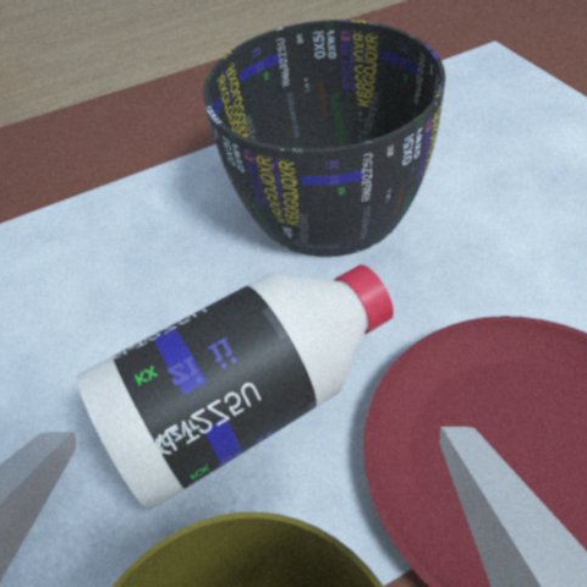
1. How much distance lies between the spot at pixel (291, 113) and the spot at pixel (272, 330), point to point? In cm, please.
19 cm
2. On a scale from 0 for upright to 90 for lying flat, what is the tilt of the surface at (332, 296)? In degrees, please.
54 degrees
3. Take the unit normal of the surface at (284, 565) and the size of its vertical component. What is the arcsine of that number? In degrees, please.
4 degrees
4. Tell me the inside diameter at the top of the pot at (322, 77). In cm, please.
12 cm
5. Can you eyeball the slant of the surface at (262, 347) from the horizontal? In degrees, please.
26 degrees
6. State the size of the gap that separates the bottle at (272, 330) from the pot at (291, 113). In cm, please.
3 cm
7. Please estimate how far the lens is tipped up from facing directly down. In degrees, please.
39 degrees
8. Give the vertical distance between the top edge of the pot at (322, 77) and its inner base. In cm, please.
8 cm
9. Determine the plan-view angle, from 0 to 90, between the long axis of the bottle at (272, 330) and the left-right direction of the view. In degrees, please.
32 degrees
